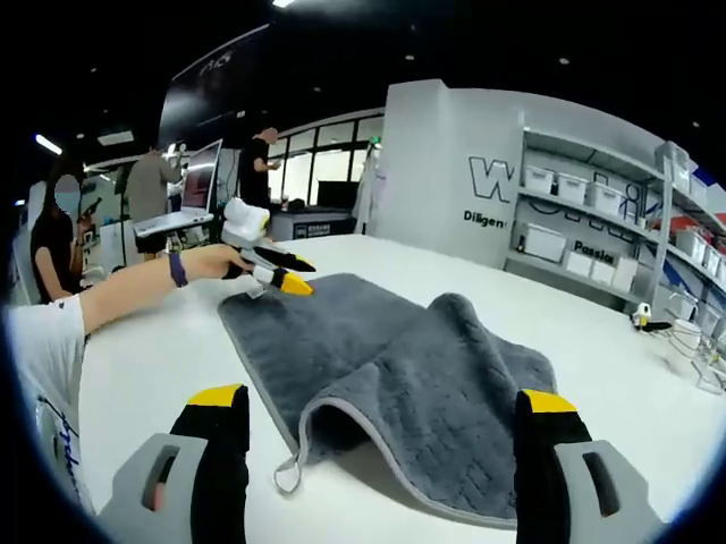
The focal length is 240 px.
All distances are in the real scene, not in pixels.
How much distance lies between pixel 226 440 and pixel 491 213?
8.901 feet

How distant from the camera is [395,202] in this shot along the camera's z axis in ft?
9.115

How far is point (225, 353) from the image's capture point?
0.265 meters

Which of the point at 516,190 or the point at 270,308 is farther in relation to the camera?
the point at 516,190

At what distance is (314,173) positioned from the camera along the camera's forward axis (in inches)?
175.13

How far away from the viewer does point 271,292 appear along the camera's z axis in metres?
0.428

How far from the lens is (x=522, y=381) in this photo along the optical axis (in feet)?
0.867

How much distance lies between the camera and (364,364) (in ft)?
0.845

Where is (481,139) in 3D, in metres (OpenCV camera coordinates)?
(1.173, -1.593, 2.145)

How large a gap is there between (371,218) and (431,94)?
1.767 meters

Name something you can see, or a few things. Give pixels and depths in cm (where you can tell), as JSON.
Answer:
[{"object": "grey towel", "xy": [374, 364], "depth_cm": 25.9}, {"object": "white table", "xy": [170, 364]}]

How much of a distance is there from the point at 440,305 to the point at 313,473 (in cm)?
31.7

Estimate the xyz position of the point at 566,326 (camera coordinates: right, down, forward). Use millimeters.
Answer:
(465, 108, 444)

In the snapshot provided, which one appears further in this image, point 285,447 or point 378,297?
point 378,297

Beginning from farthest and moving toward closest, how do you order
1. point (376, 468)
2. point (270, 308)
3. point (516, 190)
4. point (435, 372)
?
point (516, 190) → point (270, 308) → point (435, 372) → point (376, 468)

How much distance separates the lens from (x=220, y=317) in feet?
1.113

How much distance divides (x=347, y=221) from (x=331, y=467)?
115.05 inches

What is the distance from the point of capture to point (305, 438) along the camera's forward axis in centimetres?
15.1
